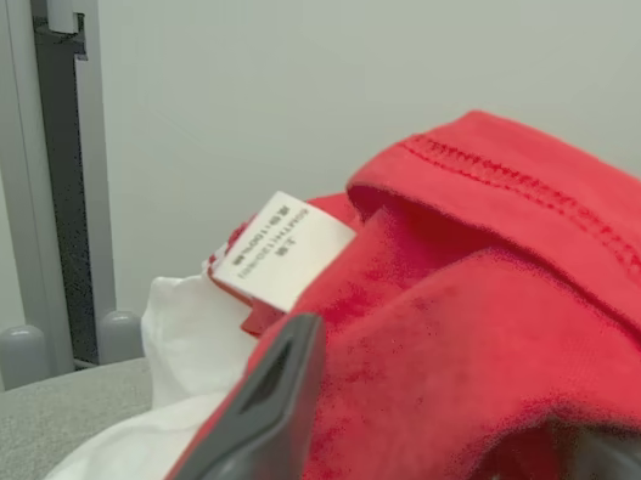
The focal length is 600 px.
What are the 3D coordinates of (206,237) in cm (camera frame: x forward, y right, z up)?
(60.5, -10.7, 0.1)

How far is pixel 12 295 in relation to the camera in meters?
0.554

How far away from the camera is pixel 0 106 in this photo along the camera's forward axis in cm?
50.2

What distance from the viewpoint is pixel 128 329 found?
1.978 feet

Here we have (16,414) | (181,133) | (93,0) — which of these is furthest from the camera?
(181,133)

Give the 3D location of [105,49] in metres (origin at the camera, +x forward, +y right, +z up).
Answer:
(0.513, -0.162, 0.145)

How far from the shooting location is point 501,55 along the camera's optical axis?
2.153 ft

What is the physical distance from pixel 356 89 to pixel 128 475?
1.657 feet

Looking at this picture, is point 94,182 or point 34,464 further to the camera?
point 94,182

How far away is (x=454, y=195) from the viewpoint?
109 millimetres

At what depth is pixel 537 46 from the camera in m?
0.669

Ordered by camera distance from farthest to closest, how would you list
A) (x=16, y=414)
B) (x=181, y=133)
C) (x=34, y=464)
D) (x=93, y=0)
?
1. (x=181, y=133)
2. (x=93, y=0)
3. (x=16, y=414)
4. (x=34, y=464)

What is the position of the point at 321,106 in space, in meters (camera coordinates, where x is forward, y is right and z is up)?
(0.600, 0.003, 0.127)

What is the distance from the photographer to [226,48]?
0.547 m

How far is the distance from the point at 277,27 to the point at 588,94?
407mm

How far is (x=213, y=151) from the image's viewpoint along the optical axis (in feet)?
1.893

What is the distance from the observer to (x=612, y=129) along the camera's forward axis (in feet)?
2.513

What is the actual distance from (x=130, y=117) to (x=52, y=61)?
0.215 feet

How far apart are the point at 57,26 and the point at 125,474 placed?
0.431 metres

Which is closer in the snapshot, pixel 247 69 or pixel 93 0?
pixel 93 0

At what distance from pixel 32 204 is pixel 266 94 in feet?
0.705

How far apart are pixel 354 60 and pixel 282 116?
8.8 centimetres

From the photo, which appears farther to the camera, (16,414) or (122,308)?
(122,308)
